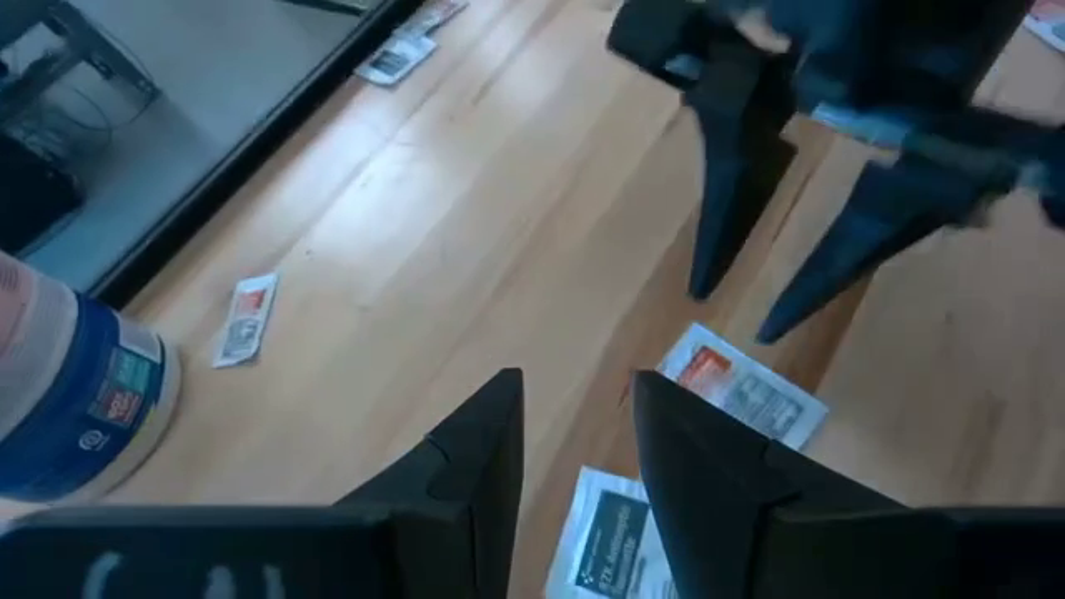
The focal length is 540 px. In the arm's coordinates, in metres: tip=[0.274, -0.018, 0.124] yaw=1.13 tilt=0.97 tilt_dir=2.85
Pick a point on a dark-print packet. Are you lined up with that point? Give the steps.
Dark-print packet: pixel (608, 533)
Spot straight below the gripper: (634, 534)
Offset right in the image ≈ -0.009 m
Offset up in the image ≈ 0.001 m
Image right, in the arm's axes = (cos(yaw), sin(yaw)) = (cos(1.13), sin(1.13)) = (0.427, 0.904)
Image up, in the arm's axes = (-sin(yaw), cos(yaw)) = (-0.904, 0.427)
Move = offset right × image right + offset up × image up = -0.009 × (0.427, 0.904) + 0.001 × (-0.904, 0.427) = (-0.005, -0.008) m
New position = tip + move = (0.274, -0.018) + (-0.005, -0.008) = (0.269, -0.026) m
Distance to move = √((-0.005)² + (-0.008)²) = 0.009 m
Lined up (within 0.02 m)? 0.009 < 0.02, so yes
